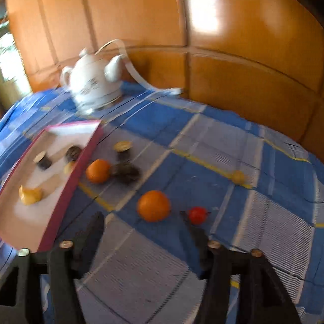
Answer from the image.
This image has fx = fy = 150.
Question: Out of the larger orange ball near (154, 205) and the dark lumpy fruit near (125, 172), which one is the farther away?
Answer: The dark lumpy fruit.

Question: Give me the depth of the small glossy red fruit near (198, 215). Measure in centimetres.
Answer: 18.4 cm.

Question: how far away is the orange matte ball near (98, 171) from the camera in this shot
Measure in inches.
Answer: 9.2 in.

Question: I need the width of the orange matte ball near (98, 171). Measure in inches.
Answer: 1.7 in.

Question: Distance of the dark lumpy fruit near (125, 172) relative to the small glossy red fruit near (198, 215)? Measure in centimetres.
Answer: 11.8 cm.

